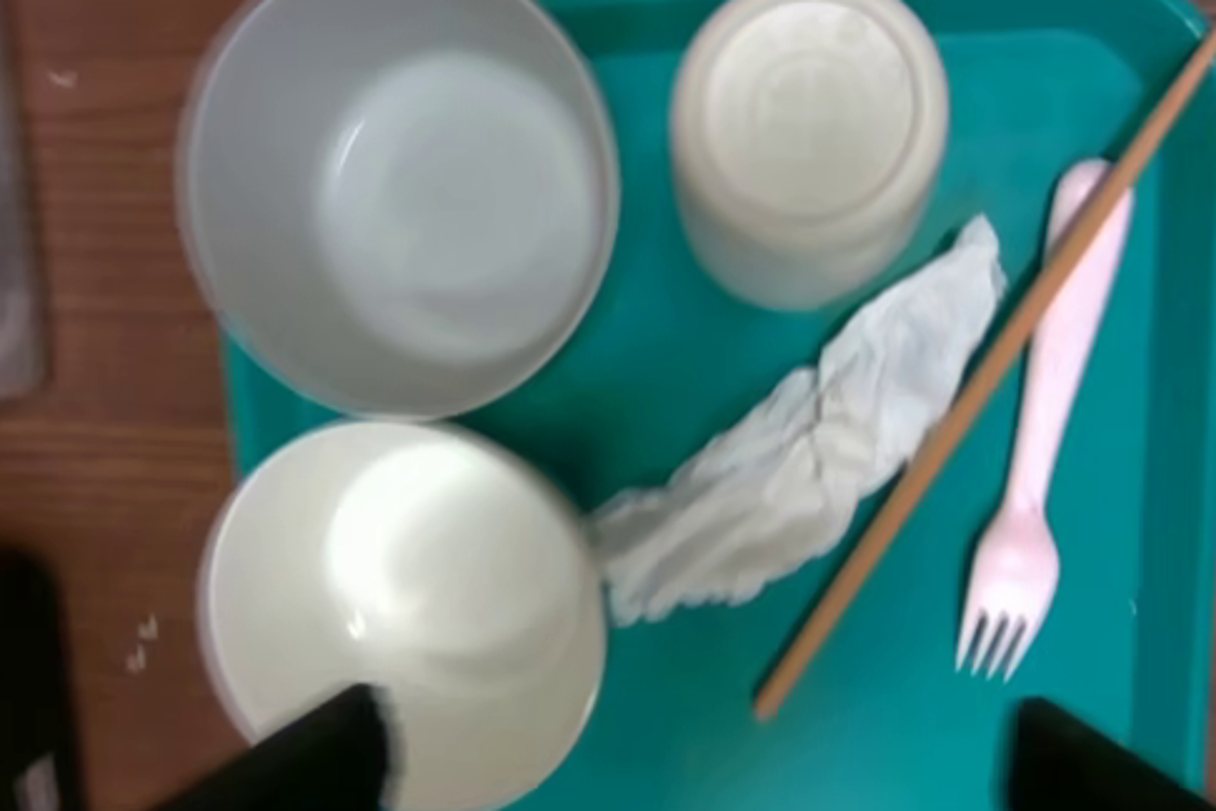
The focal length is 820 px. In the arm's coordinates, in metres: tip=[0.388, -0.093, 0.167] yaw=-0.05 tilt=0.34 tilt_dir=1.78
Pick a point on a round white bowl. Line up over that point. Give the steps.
Round white bowl: at (401, 186)
Spot straight below the gripper: (745, 489)
Error right in the picture ~ -0.110 m
Error up in the picture ~ 0.092 m
Picture right, in the arm's axes = (cos(yaw), sin(yaw)) = (cos(-0.05), sin(-0.05)) = (0.999, -0.050)
Picture up, in the arm's axes = (-sin(yaw), cos(yaw)) = (0.050, 0.999)
Move = error right * picture right + error up * picture up = -0.110 * (0.999, -0.050) + 0.092 * (0.050, 0.999) = (-0.105, 0.097) m
Goal = tip + move = (0.388, -0.093) + (-0.105, 0.097) = (0.283, 0.004) m
Length of the move = sqrt((-0.105)**2 + 0.097**2) = 0.143 m
Lined up to begin with (within 0.02 m)? 0.143 >= 0.02, so no
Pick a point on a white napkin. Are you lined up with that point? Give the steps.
White napkin: at (706, 536)
Spot straight below the gripper: (745, 489)
Error right in the picture ~ -0.012 m
Error up in the picture ~ -0.015 m
Picture right, in the arm's axes = (cos(yaw), sin(yaw)) = (cos(-0.05), sin(-0.05)) = (0.999, -0.050)
Picture up, in the arm's axes = (-sin(yaw), cos(yaw)) = (0.050, 0.999)
Move = error right * picture right + error up * picture up = -0.012 * (0.999, -0.050) + (-0.015) * (0.050, 0.999) = (-0.013, -0.014) m
Goal = tip + move = (0.388, -0.093) + (-0.013, -0.014) = (0.375, -0.107) m
Length of the move = sqrt((-0.013)**2 + (-0.014)**2) = 0.019 m
Lined up (within 0.02 m)? 0.019 < 0.02, so yes
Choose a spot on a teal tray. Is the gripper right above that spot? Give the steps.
Teal tray: at (839, 797)
Spot straight below the gripper: (745, 489)
Error right in the picture ~ 0.031 m
Error up in the picture ~ -0.108 m
Picture right, in the arm's axes = (cos(yaw), sin(yaw)) = (cos(-0.05), sin(-0.05)) = (0.999, -0.050)
Picture up, in the arm's axes = (-sin(yaw), cos(yaw)) = (0.050, 0.999)
Move = error right * picture right + error up * picture up = 0.031 * (0.999, -0.050) + (-0.108) * (0.050, 0.999) = (0.026, -0.109) m
Goal = tip + move = (0.388, -0.093) + (0.026, -0.109) = (0.414, -0.202) m
Length of the move = sqrt(0.026**2 + (-0.109)**2) = 0.112 m
Lined up (within 0.02 m)? 0.112 >= 0.02, so no
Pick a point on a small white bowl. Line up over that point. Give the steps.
Small white bowl: at (401, 574)
Spot straight below the gripper: (745, 489)
Error right in the picture ~ -0.115 m
Error up in the picture ~ -0.034 m
Picture right, in the arm's axes = (cos(yaw), sin(yaw)) = (cos(-0.05), sin(-0.05)) = (0.999, -0.050)
Picture up, in the arm's axes = (-sin(yaw), cos(yaw)) = (0.050, 0.999)
Move = error right * picture right + error up * picture up = -0.115 * (0.999, -0.050) + (-0.034) * (0.050, 0.999) = (-0.117, -0.028) m
Goal = tip + move = (0.388, -0.093) + (-0.117, -0.028) = (0.271, -0.121) m
Length of the move = sqrt((-0.117)**2 + (-0.028)**2) = 0.120 m
Lined up to begin with (within 0.02 m)? 0.120 >= 0.02, so no
